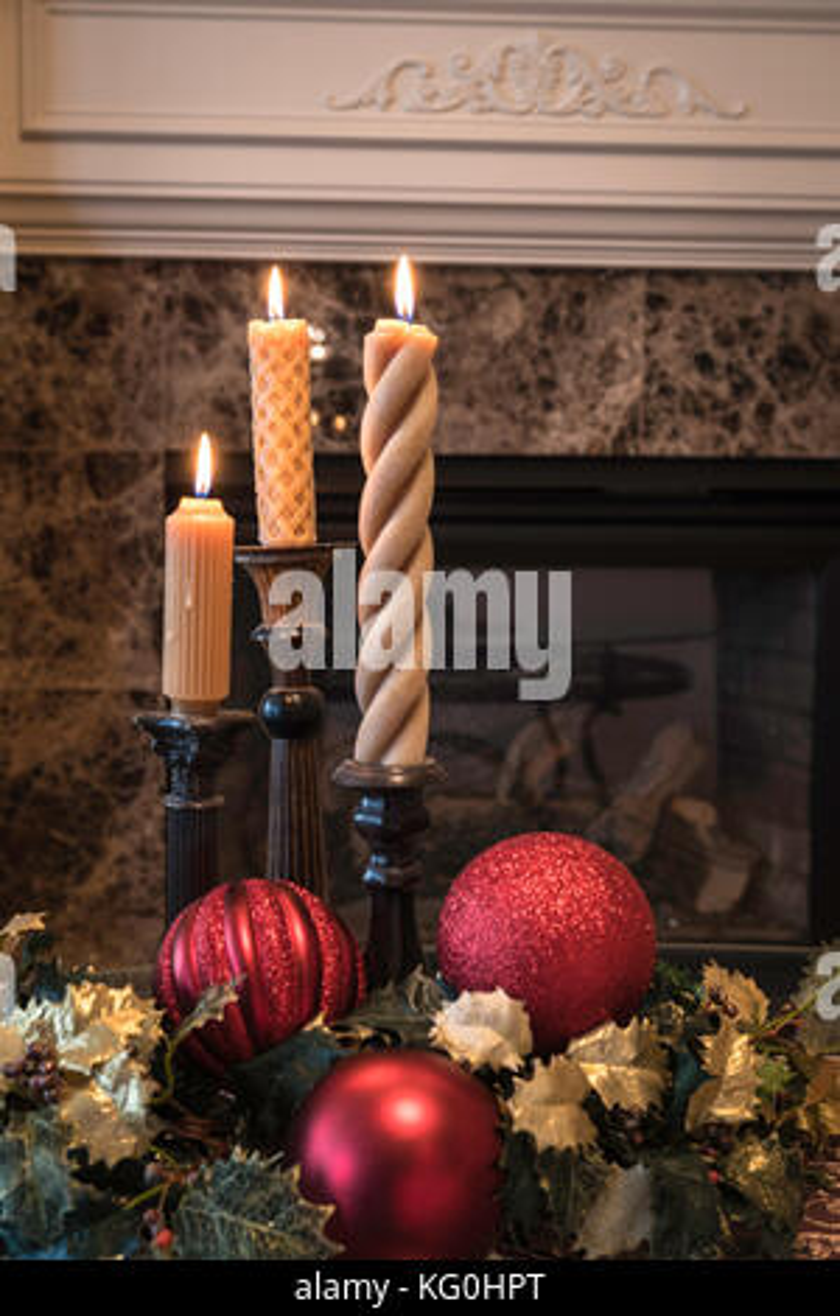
Is the separation between the carved leaf molding seen at (533, 85) and the camera under 1 m? Answer yes or no.
no
Could you estimate how far the dark candle holder seen at (292, 729) is from the camera?
Maybe 1.06 m.
Could you work out the distance between the lit candle seen at (396, 533) and the dark candle holder seen at (292, 729)?
Close to 0.13 m.
Compute the norm of the vector from the spot at pixel (567, 978) to the carved leaf molding seen at (533, 85).
Somewhere around 1.47 m.
closer one? the lit candle seen at (396, 533) / the spot at pixel (471, 553)
That would be the lit candle seen at (396, 533).
